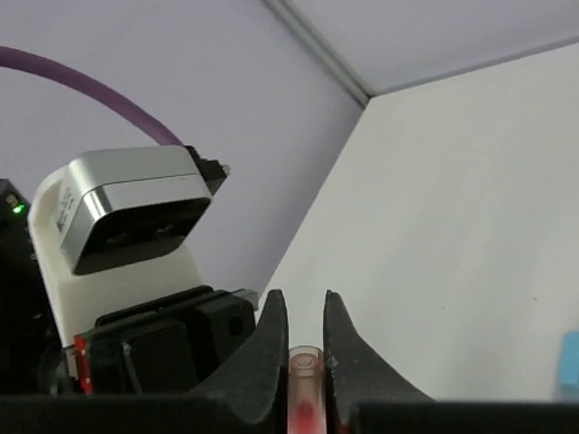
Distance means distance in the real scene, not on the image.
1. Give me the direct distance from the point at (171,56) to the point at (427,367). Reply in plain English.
approx 57.0 centimeters
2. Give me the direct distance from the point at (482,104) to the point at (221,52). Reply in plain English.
approx 40.6 centimeters
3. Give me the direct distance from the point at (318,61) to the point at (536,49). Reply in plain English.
approx 36.9 centimeters
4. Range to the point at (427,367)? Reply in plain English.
It's about 47.0 centimeters away.
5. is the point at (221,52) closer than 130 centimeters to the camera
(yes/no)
Yes
